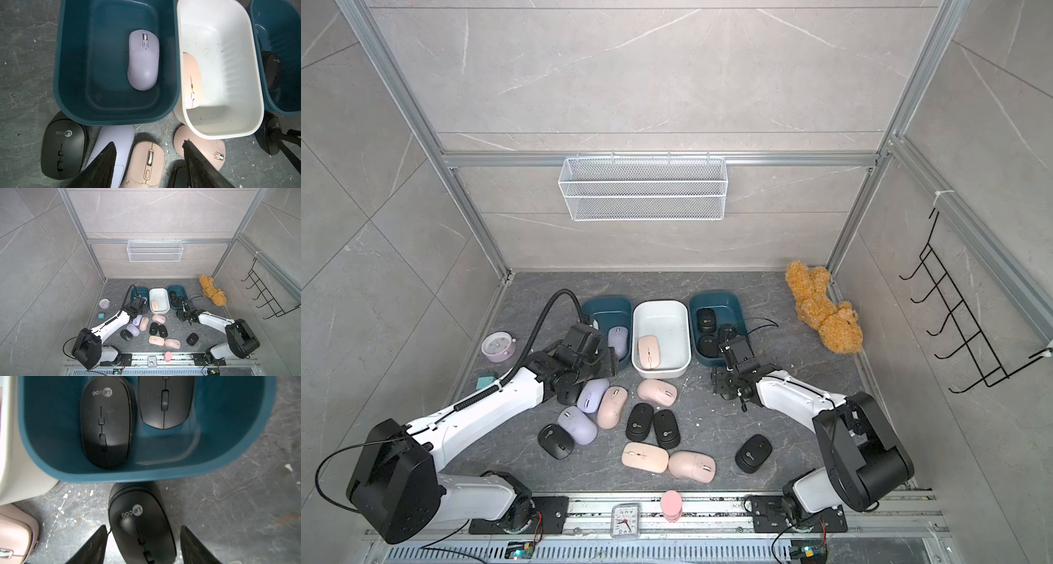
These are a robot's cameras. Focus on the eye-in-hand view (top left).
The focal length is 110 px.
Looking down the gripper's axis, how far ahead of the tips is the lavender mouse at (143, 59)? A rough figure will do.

5 in

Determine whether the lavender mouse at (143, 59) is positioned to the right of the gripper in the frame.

no

